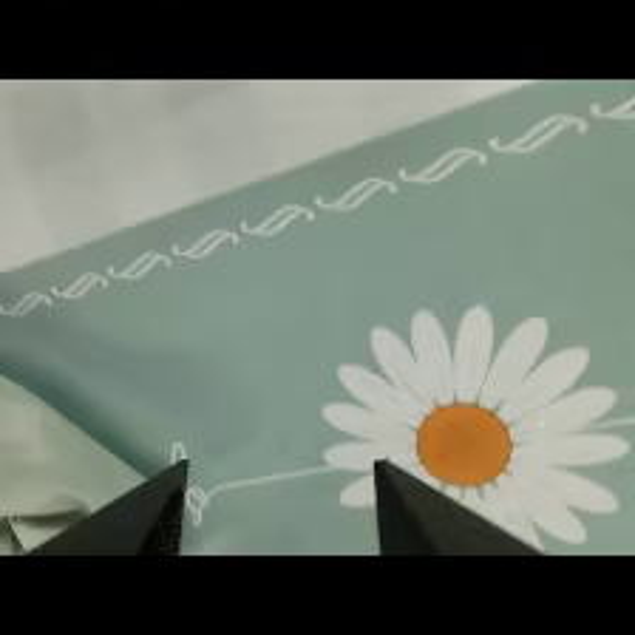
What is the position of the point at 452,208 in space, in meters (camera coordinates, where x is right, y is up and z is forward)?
(0.069, 0.057, 0.256)

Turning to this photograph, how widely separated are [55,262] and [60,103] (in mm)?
74

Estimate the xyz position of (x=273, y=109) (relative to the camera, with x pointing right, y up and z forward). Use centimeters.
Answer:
(-0.1, 10.2, 27.3)

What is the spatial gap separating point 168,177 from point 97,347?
0.298ft

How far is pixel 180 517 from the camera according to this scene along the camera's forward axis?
183 mm

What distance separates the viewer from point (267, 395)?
298 mm

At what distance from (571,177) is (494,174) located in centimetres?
2.7

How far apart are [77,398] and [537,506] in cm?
22.1

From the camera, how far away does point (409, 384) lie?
274 millimetres

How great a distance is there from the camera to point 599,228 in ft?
0.79

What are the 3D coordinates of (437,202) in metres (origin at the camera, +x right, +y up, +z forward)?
(0.064, 0.060, 0.258)

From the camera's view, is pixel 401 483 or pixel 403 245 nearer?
pixel 401 483

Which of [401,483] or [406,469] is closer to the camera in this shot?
[401,483]

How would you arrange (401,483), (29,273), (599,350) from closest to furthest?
(401,483) → (599,350) → (29,273)

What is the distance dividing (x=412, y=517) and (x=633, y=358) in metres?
0.14

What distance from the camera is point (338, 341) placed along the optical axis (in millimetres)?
281

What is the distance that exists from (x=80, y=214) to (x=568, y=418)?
9.23 inches

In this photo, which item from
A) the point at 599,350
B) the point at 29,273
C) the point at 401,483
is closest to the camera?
the point at 401,483

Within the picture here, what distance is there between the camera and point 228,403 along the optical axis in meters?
0.31

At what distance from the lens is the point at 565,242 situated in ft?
0.80

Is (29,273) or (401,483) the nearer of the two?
(401,483)

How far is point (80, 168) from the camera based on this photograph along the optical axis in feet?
1.00

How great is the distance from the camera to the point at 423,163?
257 millimetres
